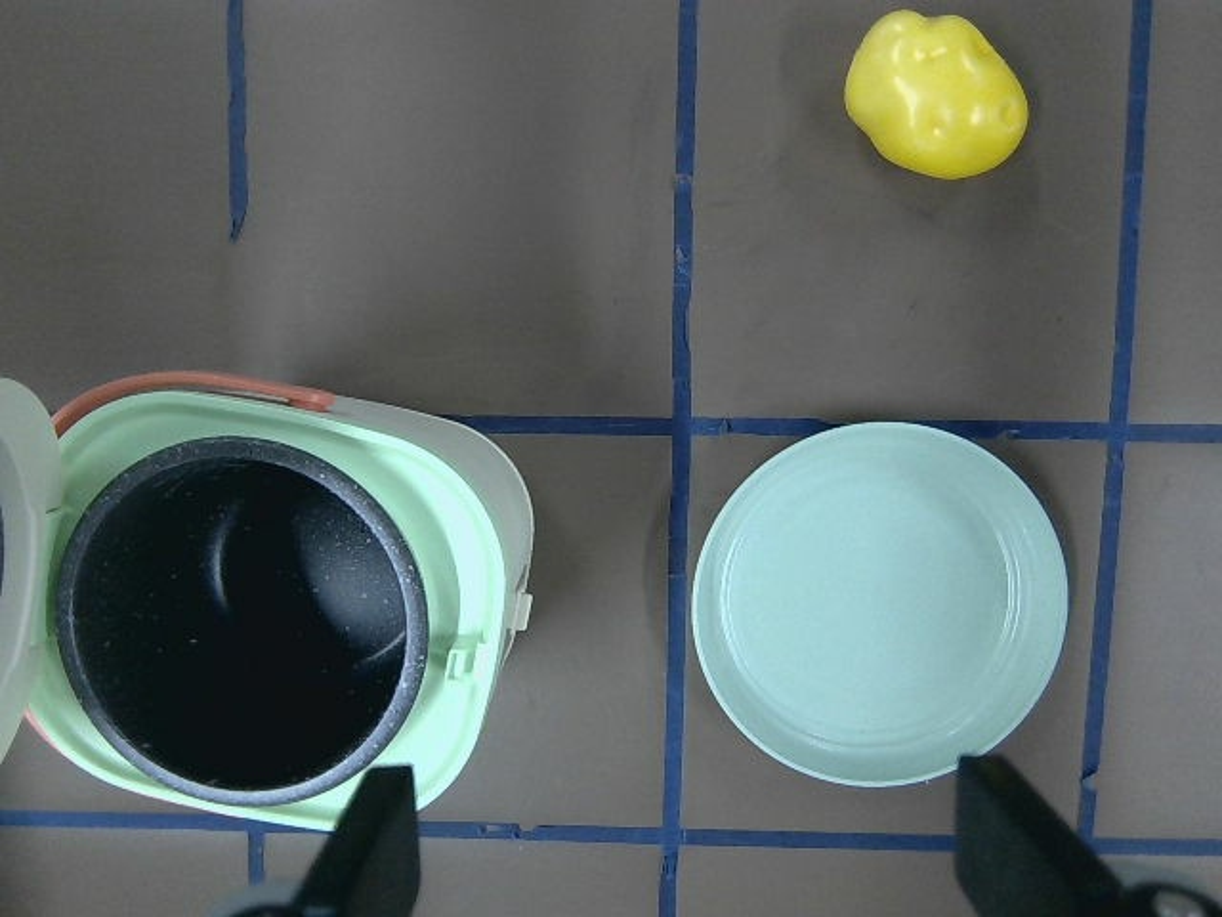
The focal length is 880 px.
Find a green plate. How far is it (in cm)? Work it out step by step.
Location: (881, 602)
Edge pixels: (694, 604), (1066, 604)
Span in pixels = 1066 - 694 = 372 px
Physical span: about 20.1 cm
Distance = focal length * physical span / span in pixels = 880 * 20.1 / 372 = 47.5 cm
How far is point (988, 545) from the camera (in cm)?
48.1
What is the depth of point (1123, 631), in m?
0.49
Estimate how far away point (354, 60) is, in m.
0.47
